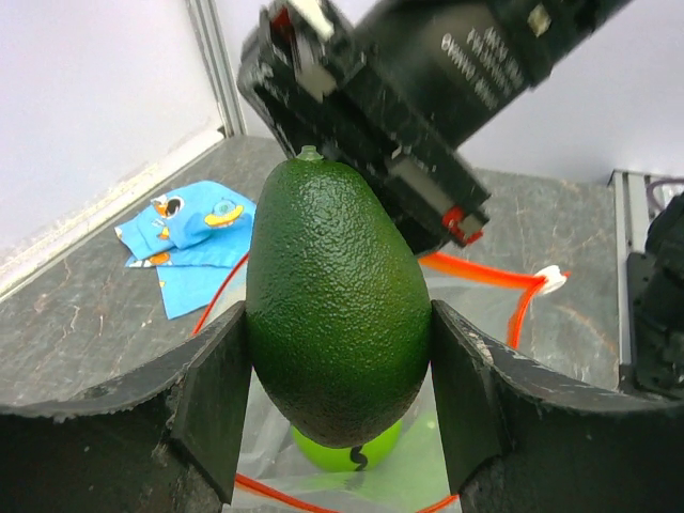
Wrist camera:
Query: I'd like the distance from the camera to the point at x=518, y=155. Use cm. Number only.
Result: 69.6
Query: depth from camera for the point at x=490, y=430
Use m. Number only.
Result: 0.084
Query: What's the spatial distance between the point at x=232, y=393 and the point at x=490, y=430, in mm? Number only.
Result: 67
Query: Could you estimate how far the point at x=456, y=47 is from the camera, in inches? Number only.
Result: 4.8
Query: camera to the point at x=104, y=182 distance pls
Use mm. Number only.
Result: 680
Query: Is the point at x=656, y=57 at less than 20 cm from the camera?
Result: no
